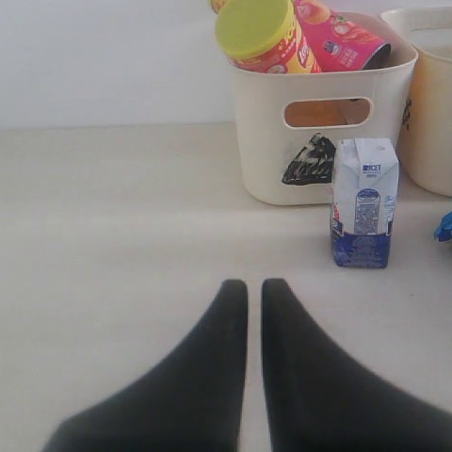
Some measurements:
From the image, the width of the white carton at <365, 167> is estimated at 1.9 in.
